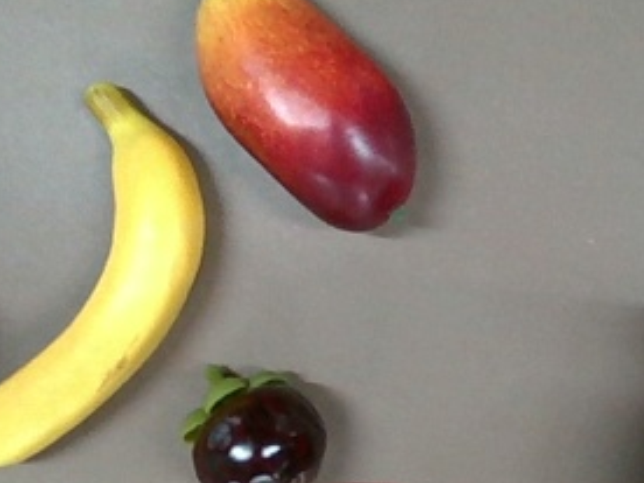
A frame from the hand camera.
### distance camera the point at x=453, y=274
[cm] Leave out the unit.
42.3

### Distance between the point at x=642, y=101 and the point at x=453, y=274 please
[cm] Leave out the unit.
11.5

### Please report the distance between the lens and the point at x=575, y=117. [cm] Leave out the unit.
41.2

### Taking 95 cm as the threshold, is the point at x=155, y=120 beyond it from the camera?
no

